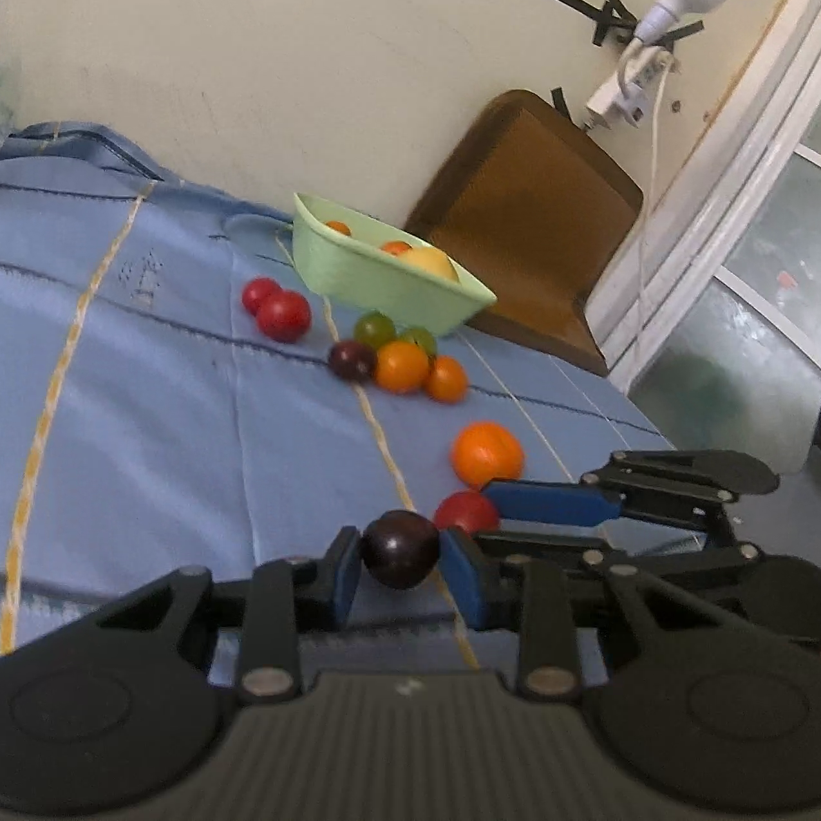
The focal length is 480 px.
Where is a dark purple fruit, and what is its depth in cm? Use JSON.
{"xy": [401, 549], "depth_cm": 14.8}
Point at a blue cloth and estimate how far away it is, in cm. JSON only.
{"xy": [140, 401], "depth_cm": 17.0}
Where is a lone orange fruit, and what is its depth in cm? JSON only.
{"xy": [487, 453], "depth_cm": 23.6}
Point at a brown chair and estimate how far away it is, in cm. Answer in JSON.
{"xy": [526, 208], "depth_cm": 55.3}
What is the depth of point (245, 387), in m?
0.213
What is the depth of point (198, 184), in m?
0.397
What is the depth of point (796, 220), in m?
0.490
